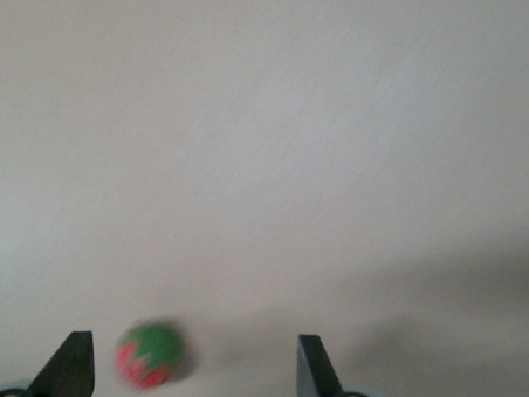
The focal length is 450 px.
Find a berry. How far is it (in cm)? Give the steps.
Location: (150, 356)
Edge pixels: (116, 366), (184, 343)
Span in pixels = sqrt((184 - 116)^2 + (366 - 343)^2) = 72 px
Actual span ≈ 3.6 cm
Distance from the camera = focal length * actual span / span in pixels = 450 * 3.6 / 72 = 22.5 cm
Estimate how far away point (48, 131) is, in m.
0.274
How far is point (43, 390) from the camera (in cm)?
11.8
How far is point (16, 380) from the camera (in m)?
0.287
